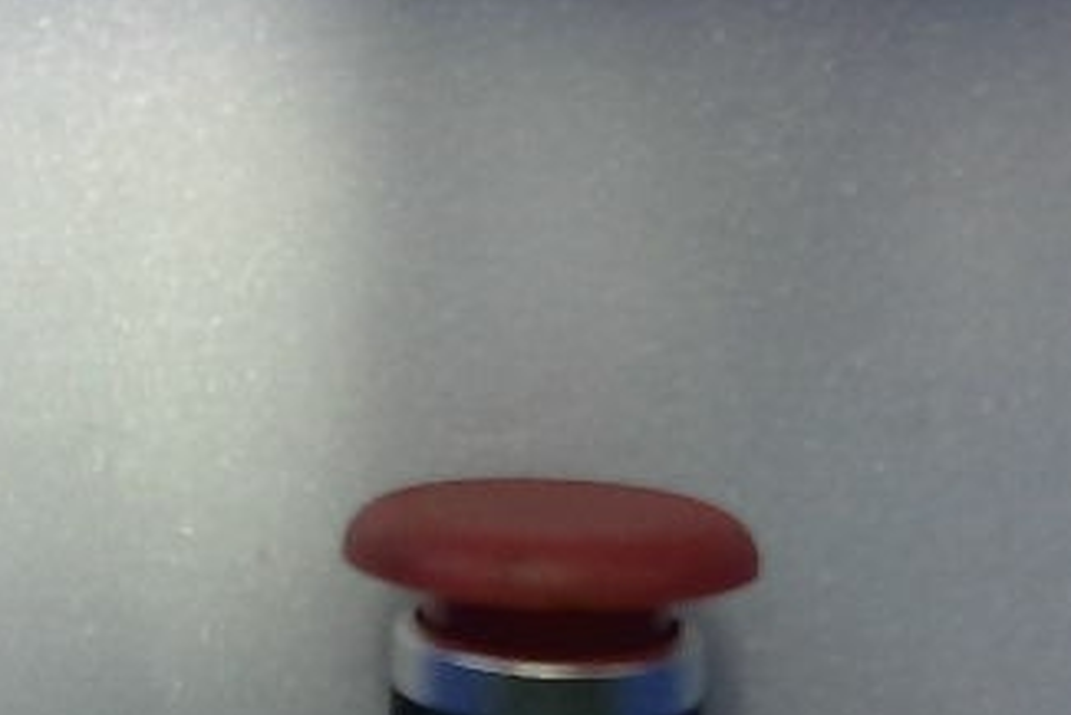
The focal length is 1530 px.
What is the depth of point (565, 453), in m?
0.17
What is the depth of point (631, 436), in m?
0.16
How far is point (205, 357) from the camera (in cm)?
16.6
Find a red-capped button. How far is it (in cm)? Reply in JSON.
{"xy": [532, 568], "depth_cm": 13.2}
